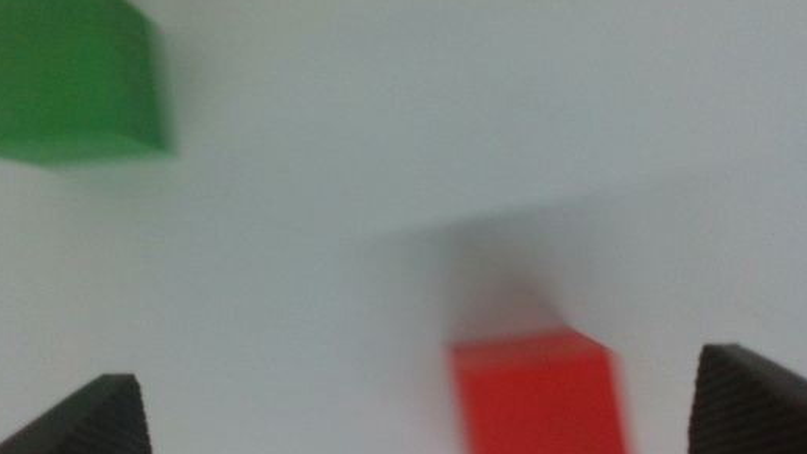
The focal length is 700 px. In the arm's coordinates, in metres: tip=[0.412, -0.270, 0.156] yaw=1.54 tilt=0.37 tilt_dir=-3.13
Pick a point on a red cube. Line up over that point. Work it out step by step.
Red cube: pixel (535, 380)
Going straight down, the gripper lands at: (412, 313)
Error right in the image ~ 0.037 m
Error up in the image ~ -0.016 m
Image right, in the arm's axes = (cos(yaw), sin(yaw)) = (cos(1.54), sin(1.54)) = (0.031, 1.000)
Image up, in the arm's axes = (-sin(yaw), cos(yaw)) = (-1.000, 0.031)
Move = error right * image right + error up * image up = 0.037 * (0.031, 1.000) + (-0.016) * (-1.000, 0.031) = (0.017, 0.037) m
New position = tip + move = (0.412, -0.270) + (0.017, 0.037) = (0.429, -0.233) m
Length of the move = sqrt(0.017**2 + 0.037**2) = 0.041 m
Already lined up (within 0.02 m)? 0.041 >= 0.02, so no
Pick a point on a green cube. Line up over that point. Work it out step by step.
Green cube: pixel (55, 39)
Going straight down, the gripper lands at: (412, 313)
Error right in the image ~ -0.101 m
Error up in the image ~ 0.091 m
Image right, in the arm's axes = (cos(yaw), sin(yaw)) = (cos(1.54), sin(1.54)) = (0.031, 1.000)
Image up, in the arm's axes = (-sin(yaw), cos(yaw)) = (-1.000, 0.031)
Move = error right * image right + error up * image up = -0.101 * (0.031, 1.000) + 0.091 * (-1.000, 0.031) = (-0.094, -0.098) m
New position = tip + move = (0.412, -0.270) + (-0.094, -0.098) = (0.318, -0.368) m
Length of the move = sqrt((-0.094)**2 + (-0.098)**2) = 0.136 m
Already lined up (within 0.02 m)? 0.136 >= 0.02, so no
